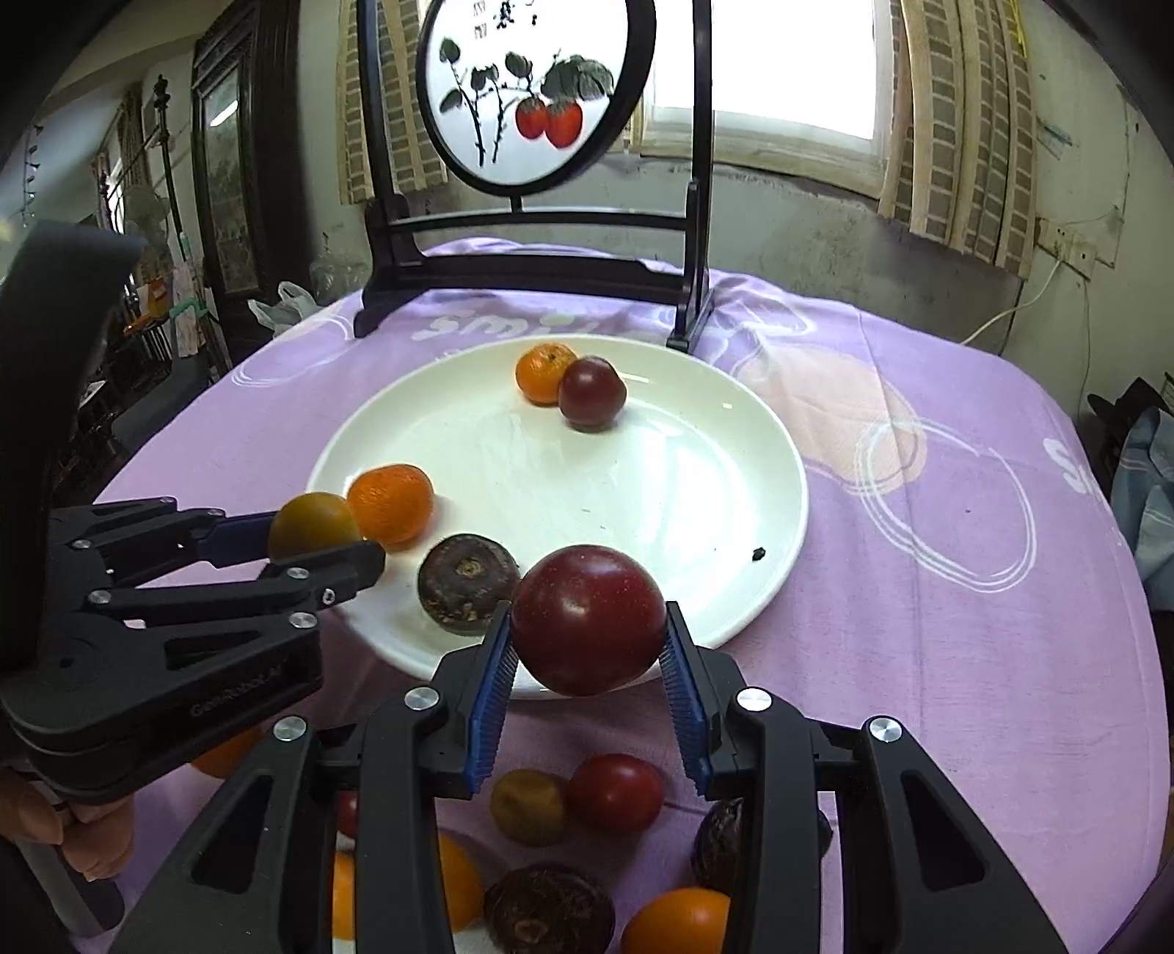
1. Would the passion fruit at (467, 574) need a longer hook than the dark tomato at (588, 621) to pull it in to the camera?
yes
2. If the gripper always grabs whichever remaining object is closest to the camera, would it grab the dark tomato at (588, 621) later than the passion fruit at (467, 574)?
no
